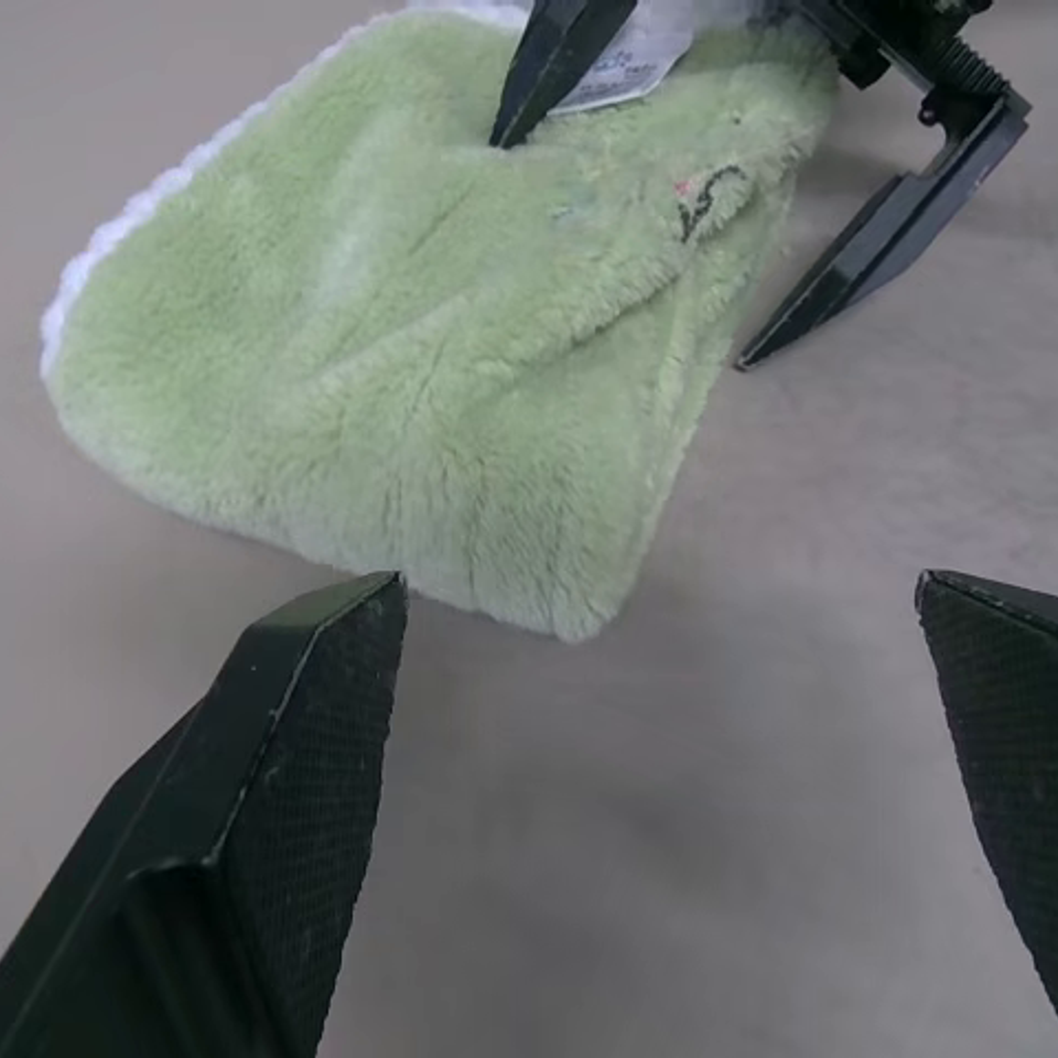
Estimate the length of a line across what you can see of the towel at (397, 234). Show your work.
True span ≈ 12.5 cm
Endpoints: (195, 152), (719, 366)
Apparent span = √((719 - 195)² + (366 - 152)²) = 566 px
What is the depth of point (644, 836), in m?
0.130
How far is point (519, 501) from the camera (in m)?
0.144
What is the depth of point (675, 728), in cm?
14.0
